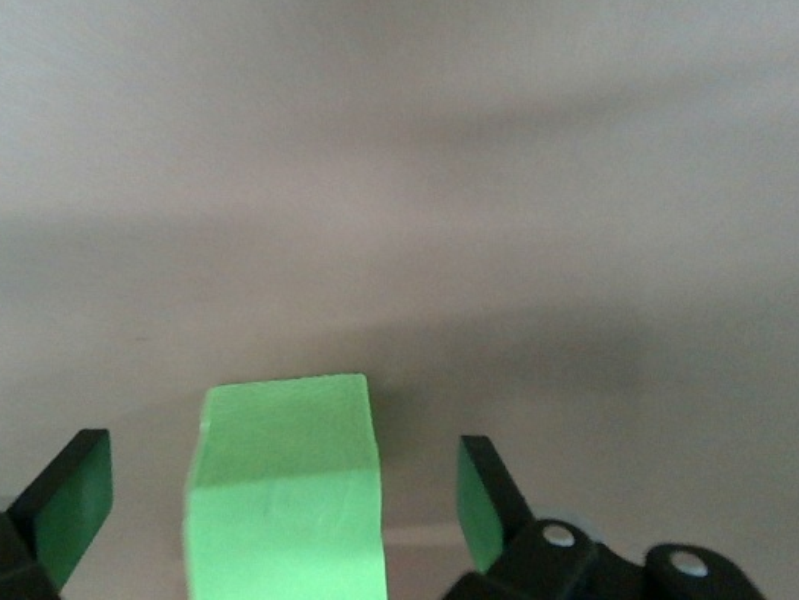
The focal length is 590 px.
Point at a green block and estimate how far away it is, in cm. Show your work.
Pixel: (285, 489)
Opposite edges: (188, 496), (380, 486)
Size in pixels = √((380 - 188)² + (496 - 486)²) = 192 px
True size ≈ 5.5 cm
Depth = focal length · true size / size in pixels = 590 · 5.5 / 192 = 16.9 cm
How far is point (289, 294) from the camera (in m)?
0.22
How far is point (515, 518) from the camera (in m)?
0.11
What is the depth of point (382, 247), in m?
0.21
